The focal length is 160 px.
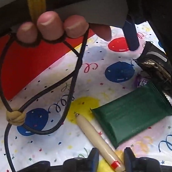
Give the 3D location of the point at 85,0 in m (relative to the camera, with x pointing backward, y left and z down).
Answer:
(-0.108, 0.002, -0.063)

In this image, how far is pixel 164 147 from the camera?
152 millimetres

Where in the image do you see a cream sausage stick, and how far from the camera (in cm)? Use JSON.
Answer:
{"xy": [98, 138], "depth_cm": 16.4}

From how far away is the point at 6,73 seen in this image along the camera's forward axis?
20.9 centimetres

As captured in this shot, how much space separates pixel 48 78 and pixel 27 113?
62 millimetres

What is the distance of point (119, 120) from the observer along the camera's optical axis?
0.559 ft

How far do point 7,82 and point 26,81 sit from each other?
0.033 metres

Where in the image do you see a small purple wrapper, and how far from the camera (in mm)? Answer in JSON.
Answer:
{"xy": [140, 81], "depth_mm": 213}

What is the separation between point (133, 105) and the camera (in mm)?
179

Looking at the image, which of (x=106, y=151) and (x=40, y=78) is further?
(x=40, y=78)

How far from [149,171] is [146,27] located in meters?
0.313

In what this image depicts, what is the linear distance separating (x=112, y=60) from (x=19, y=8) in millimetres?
181

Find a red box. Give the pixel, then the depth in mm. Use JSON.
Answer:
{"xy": [20, 62], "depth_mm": 219}

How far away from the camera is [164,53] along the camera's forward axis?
197mm

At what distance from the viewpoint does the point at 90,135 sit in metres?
0.168

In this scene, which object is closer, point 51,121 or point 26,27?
point 26,27

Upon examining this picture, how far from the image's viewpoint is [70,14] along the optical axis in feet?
0.369

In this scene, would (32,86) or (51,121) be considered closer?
(51,121)

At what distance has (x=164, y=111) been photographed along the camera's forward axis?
17.4 cm

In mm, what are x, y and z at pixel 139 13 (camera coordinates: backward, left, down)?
(-117, -40, -60)

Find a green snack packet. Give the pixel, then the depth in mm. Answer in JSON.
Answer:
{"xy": [132, 114], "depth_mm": 174}
